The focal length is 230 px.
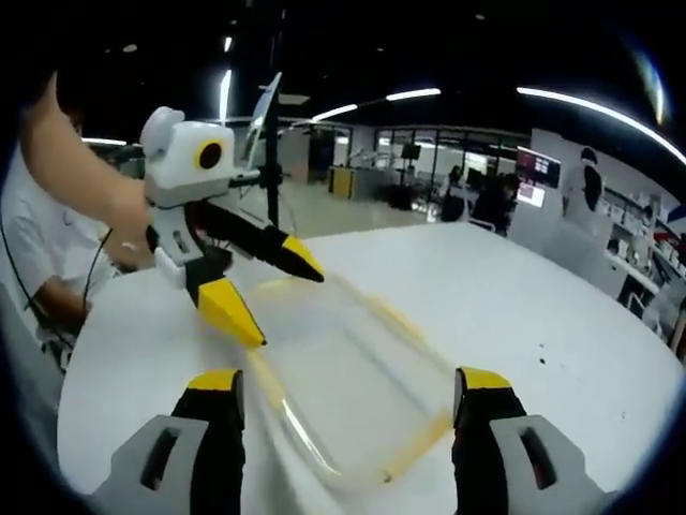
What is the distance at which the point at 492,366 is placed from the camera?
206 mm

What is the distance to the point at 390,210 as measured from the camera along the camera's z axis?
13.259 feet

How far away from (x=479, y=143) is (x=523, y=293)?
469.7 centimetres

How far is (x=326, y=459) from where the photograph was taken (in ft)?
0.40

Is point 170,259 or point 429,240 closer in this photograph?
point 170,259

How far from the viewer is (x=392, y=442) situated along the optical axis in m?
0.14

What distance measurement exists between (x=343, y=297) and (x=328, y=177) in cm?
505.9

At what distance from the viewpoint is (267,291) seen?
0.32 m

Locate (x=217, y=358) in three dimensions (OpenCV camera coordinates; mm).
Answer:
(-135, 99, 195)

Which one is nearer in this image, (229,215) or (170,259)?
(170,259)

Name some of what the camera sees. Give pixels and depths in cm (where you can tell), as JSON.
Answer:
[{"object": "container", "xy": [343, 376], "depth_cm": 20.1}, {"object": "seated person", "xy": [54, 258]}]

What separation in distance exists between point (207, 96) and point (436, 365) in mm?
5351

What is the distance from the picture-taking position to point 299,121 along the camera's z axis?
468.6 cm

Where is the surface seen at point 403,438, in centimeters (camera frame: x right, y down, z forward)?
(4.7, 14.1, 14.1)

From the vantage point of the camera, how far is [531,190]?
2.18 meters

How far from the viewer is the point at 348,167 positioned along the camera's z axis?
436.4 centimetres

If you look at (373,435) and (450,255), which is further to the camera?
(450,255)

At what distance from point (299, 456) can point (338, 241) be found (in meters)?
0.45
